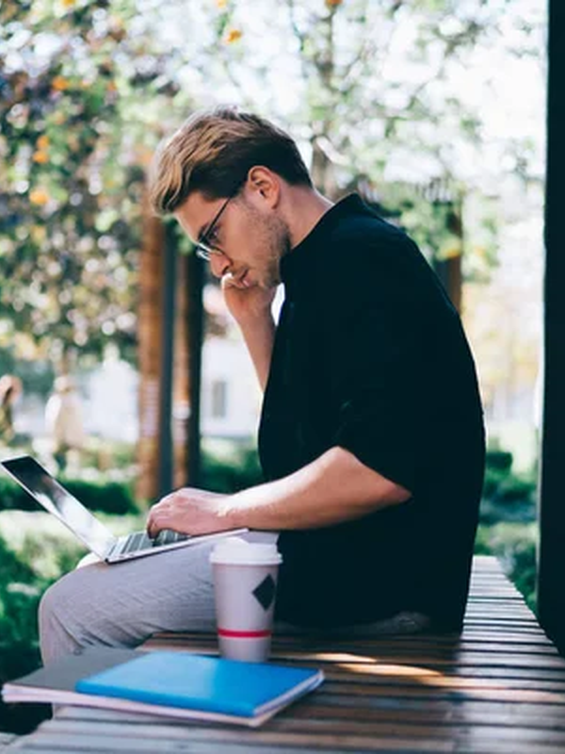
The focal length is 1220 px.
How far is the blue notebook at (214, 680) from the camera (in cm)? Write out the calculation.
Opposite edges: (75, 689), (322, 675)
Actual size ≈ 39.2 cm
Size in the image = sqrt((322 - 75)^2 + (689 - 675)^2) = 247 px
Distance = focal length * actual size / size in the image = 1220 * 39.2 / 247 = 193.6 cm
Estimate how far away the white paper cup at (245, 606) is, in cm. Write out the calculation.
Opposite edges: (248, 540), (232, 659)
Actual size ≈ 21.4 cm
Size in the image = sqrt((248 - 232)^2 + (659 - 540)^2) = 120 px
Distance = focal length * actual size / size in the image = 1220 * 21.4 / 120 = 217.6 cm
